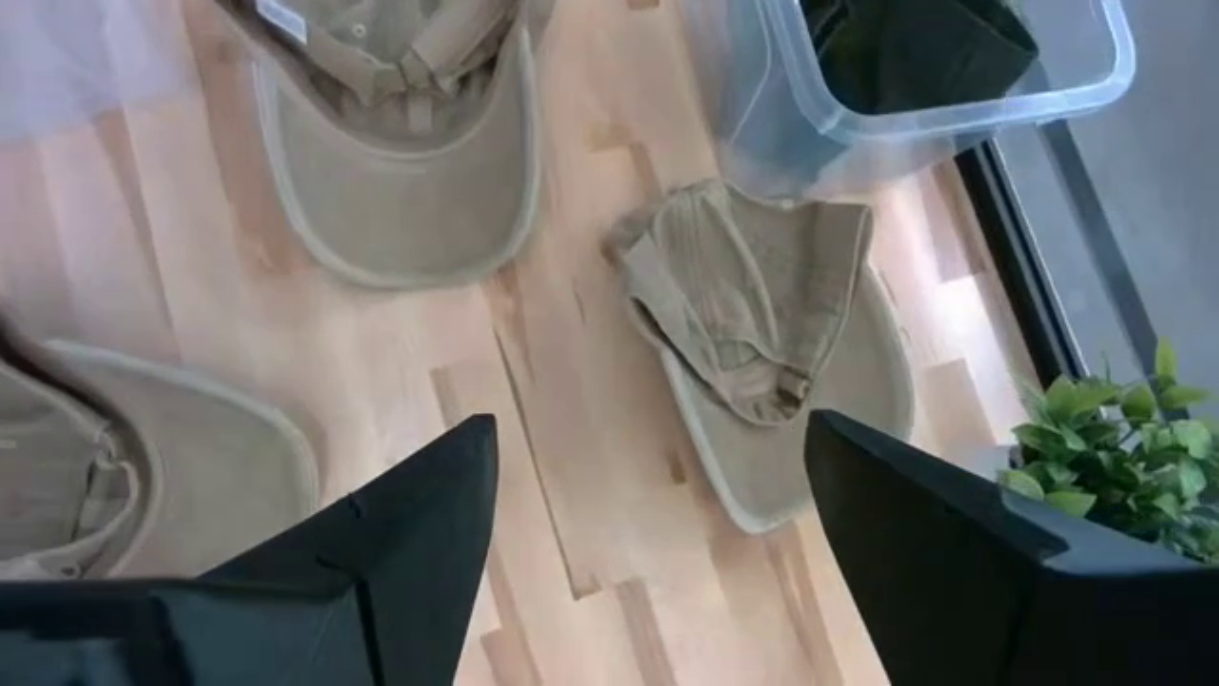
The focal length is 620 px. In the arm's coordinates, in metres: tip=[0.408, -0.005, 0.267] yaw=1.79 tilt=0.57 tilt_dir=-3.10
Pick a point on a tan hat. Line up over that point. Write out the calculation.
Tan hat: at (395, 88)
Spot straight below the gripper: (572, 463)
Error right in the picture ~ -0.116 m
Error up in the picture ~ 0.228 m
Picture right, in the arm's axes = (cos(yaw), sin(yaw)) = (cos(1.79), sin(1.79)) = (-0.217, 0.976)
Picture up, in the arm's axes = (-sin(yaw), cos(yaw)) = (-0.976, -0.217)
Move = error right * picture right + error up * picture up = -0.116 * (-0.217, 0.976) + 0.228 * (-0.976, -0.217) = (-0.197, -0.163) m
Goal = tip + move = (0.408, -0.005) + (-0.197, -0.163) = (0.211, -0.168) m
Length of the move = sqrt((-0.197)**2 + (-0.163)**2) = 0.256 m
Lined up to begin with (within 0.02 m)? 0.256 >= 0.02, so no
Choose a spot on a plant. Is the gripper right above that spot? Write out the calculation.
Plant: at (1115, 460)
Spot straight below the gripper: (572, 463)
Error right in the picture ~ 0.264 m
Error up in the picture ~ 0.002 m
Picture right, in the arm's axes = (cos(yaw), sin(yaw)) = (cos(1.79), sin(1.79)) = (-0.217, 0.976)
Picture up, in the arm's axes = (-sin(yaw), cos(yaw)) = (-0.976, -0.217)
Move = error right * picture right + error up * picture up = 0.264 * (-0.217, 0.976) + 0.002 * (-0.976, -0.217) = (-0.059, 0.257) m
Goal = tip + move = (0.408, -0.005) + (-0.059, 0.257) = (0.349, 0.252) m
Length of the move = sqrt((-0.059)**2 + 0.257**2) = 0.264 m
Lined up (within 0.02 m)? 0.264 >= 0.02, so no
